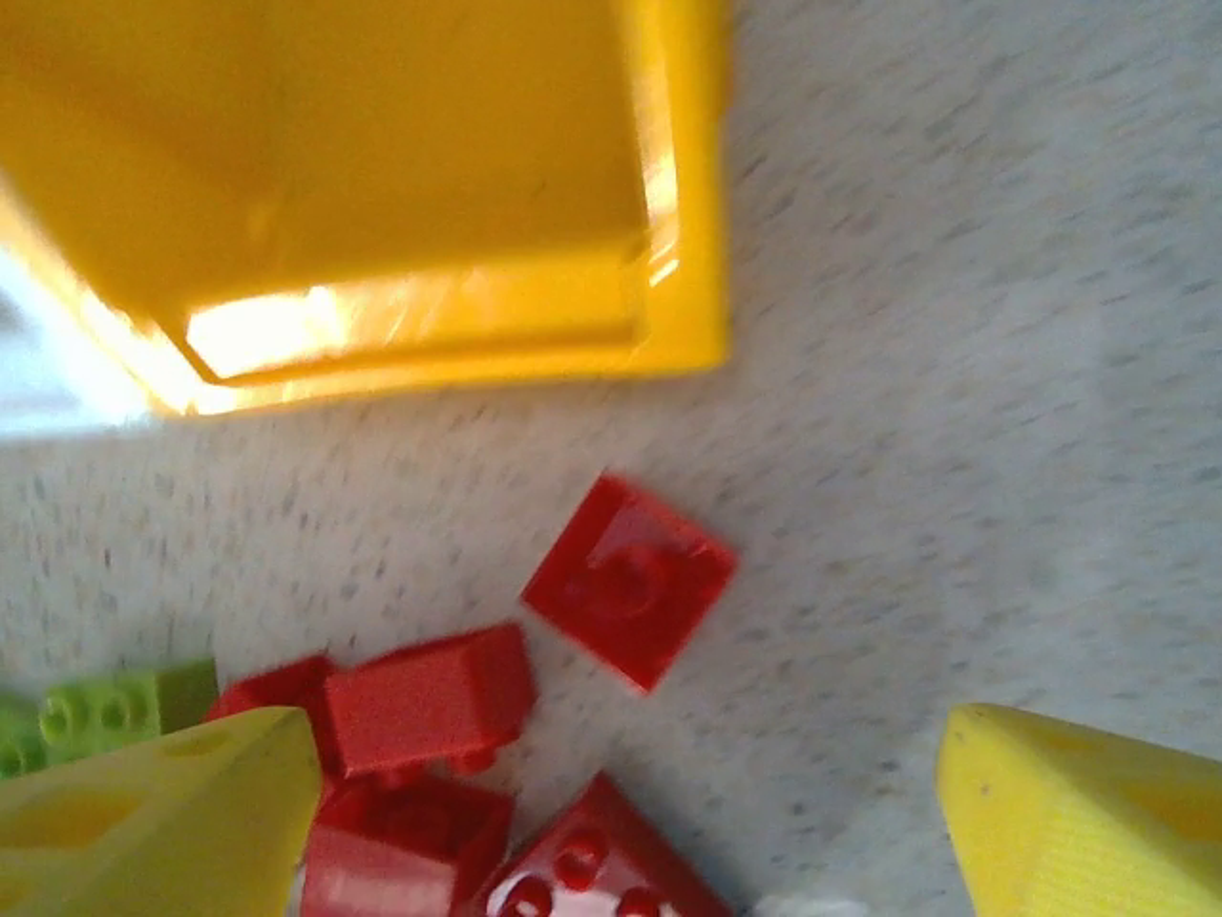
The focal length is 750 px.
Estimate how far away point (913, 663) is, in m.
0.154
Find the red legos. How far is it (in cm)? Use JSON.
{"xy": [631, 579], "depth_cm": 14.5}
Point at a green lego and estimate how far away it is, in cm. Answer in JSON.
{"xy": [96, 717], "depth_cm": 17.0}
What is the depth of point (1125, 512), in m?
0.147
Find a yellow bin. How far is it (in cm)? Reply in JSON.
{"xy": [382, 172], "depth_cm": 17.8}
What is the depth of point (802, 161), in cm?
16.2
